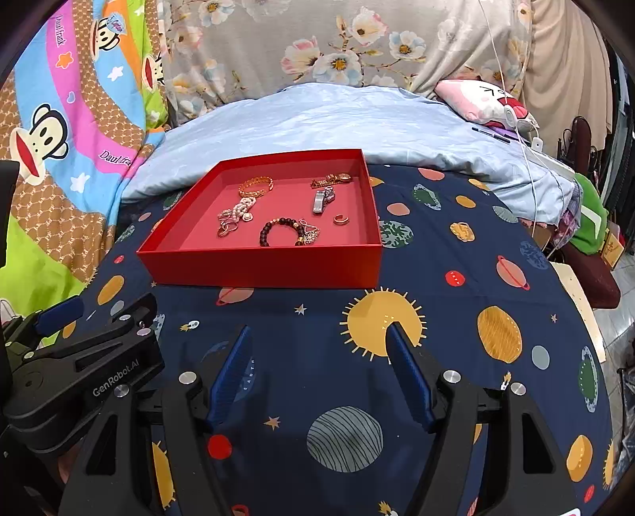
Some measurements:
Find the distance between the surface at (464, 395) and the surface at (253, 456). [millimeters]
138
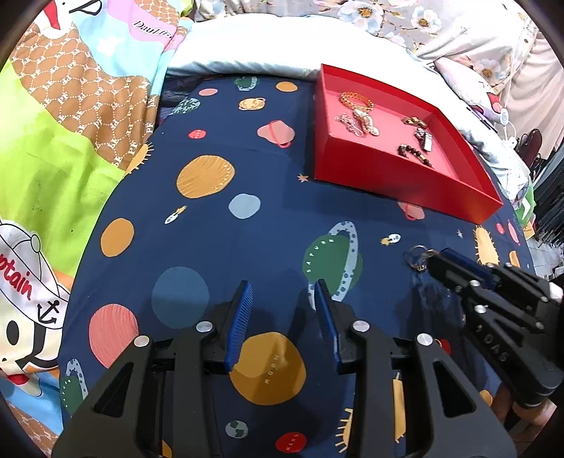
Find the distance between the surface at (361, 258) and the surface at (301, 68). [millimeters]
318
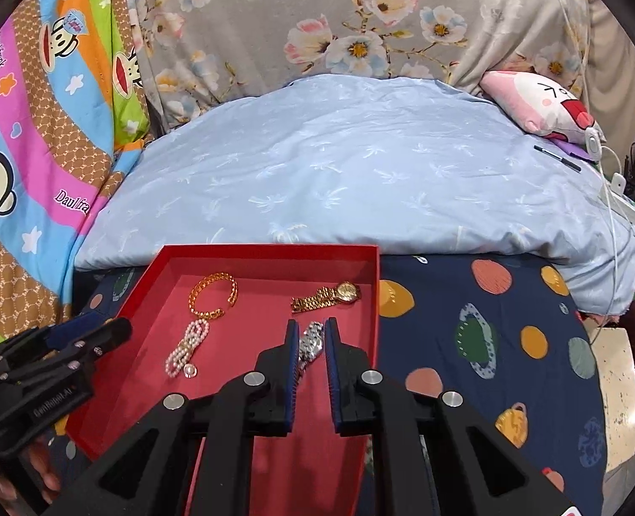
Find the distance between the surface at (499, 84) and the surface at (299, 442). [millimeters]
994
